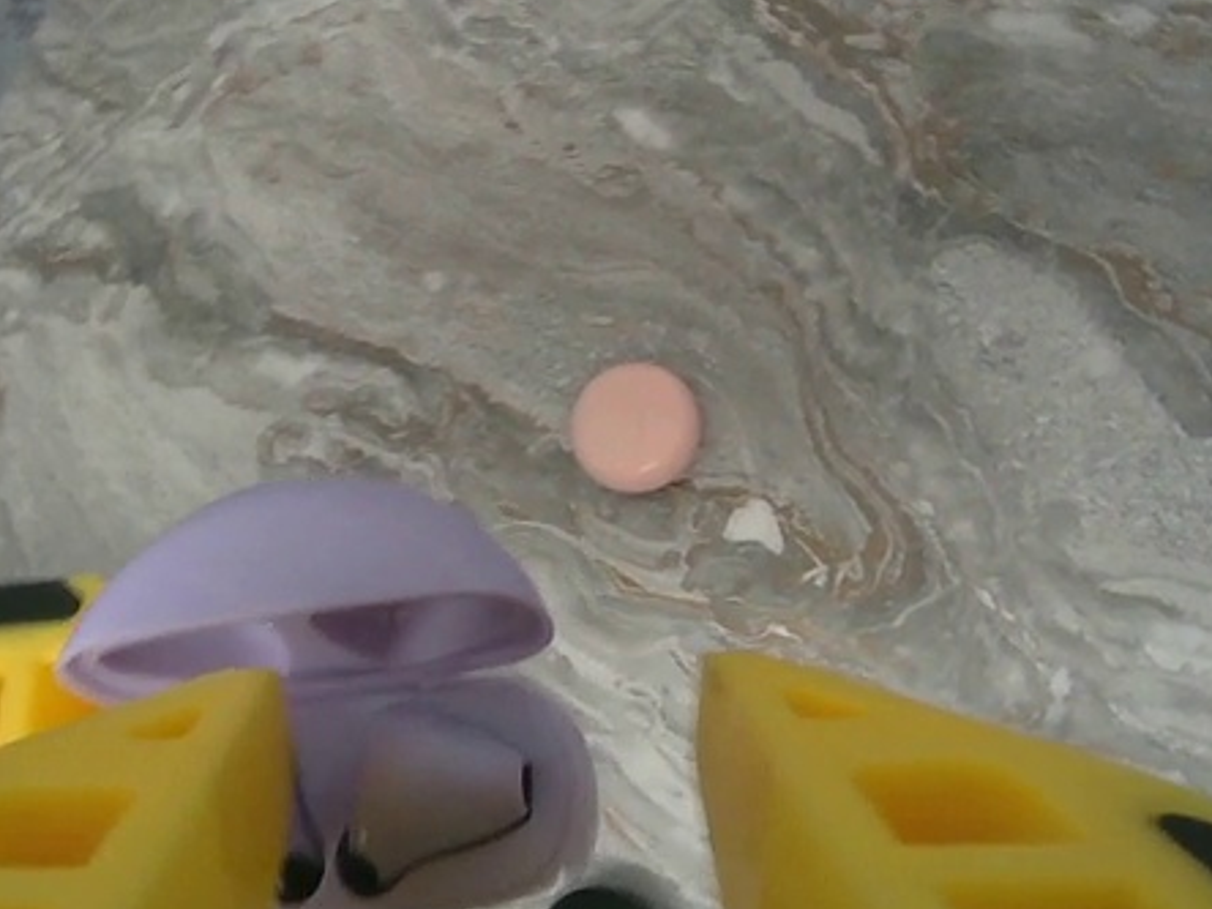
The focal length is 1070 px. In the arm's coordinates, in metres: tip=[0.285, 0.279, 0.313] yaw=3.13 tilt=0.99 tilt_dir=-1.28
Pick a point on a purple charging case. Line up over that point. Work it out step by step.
Purple charging case: pixel (326, 621)
Where the gripper would land: (530, 720)
Gap right in the image ≈ -0.014 m
Gap up in the image ≈ 0.009 m
Image right, in the arm's axes = (cos(yaw), sin(yaw)) = (cos(3.13), sin(3.13)) = (-1.000, 0.012)
Image up, in the arm's axes = (-sin(yaw), cos(yaw)) = (-0.012, -1.000)
Move = gap right * image right + gap up * image up = -0.014 * (-1.000, 0.012) + 0.009 * (-0.012, -1.000) = (0.014, -0.009) m
Target = tip + move = (0.285, 0.279) + (0.014, -0.009) = (0.299, 0.270) m
Distance to move = sqrt(0.014^2 + (-0.009)^2) = 0.017 m
Already lined up (within 0.02 m)? 0.017 < 0.02, so yes
